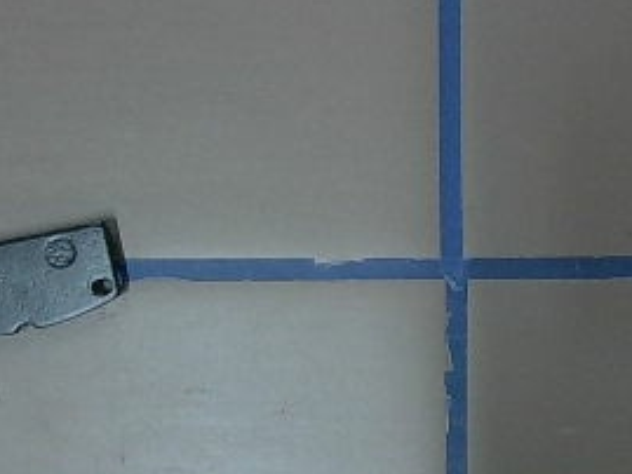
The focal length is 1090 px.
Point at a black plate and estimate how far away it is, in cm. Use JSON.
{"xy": [19, 282], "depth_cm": 48.5}
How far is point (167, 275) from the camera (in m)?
0.494
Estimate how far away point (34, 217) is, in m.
0.493
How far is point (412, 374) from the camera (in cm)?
49.4
